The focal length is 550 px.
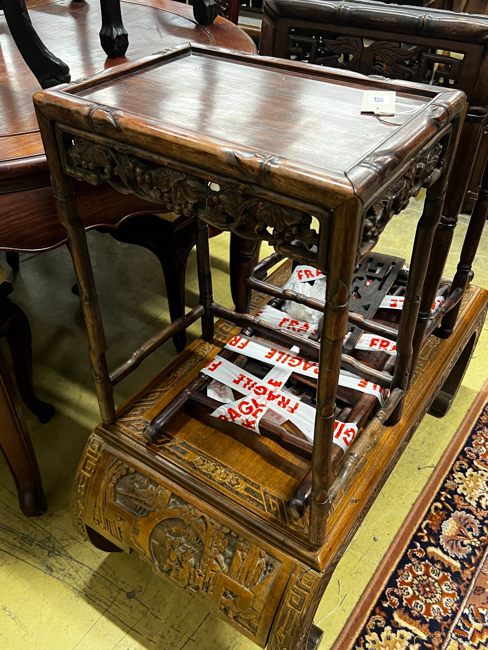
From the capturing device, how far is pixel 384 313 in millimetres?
1503

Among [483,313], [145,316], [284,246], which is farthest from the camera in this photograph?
[145,316]

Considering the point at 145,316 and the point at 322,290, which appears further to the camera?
the point at 145,316

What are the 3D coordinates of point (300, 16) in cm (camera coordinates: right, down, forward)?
(11, -62, 109)

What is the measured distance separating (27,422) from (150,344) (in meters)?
0.61

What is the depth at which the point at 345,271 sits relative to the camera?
0.65m

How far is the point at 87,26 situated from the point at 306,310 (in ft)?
3.83

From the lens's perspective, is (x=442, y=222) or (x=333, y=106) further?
(x=442, y=222)

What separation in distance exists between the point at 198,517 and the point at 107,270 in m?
1.36

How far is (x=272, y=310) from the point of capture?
4.92ft

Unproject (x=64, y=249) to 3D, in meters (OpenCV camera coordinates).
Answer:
(-0.75, -0.32, 2.29)

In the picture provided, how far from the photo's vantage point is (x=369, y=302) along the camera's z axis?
1493mm

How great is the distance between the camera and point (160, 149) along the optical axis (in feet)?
2.36

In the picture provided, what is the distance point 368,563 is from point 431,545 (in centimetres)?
17

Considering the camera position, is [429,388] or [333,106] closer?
[333,106]

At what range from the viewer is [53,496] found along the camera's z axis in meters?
1.40

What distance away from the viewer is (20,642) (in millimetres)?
1131

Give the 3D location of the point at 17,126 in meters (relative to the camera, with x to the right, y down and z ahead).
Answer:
(-0.46, -0.41, 1.12)

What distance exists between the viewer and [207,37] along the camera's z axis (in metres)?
1.69

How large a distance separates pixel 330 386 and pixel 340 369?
296mm

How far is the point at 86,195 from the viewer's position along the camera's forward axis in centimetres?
105

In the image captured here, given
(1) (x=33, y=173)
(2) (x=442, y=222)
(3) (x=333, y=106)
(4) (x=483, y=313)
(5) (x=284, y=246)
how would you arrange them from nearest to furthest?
(5) (x=284, y=246)
(3) (x=333, y=106)
(1) (x=33, y=173)
(2) (x=442, y=222)
(4) (x=483, y=313)

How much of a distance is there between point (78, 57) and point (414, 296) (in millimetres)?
1101
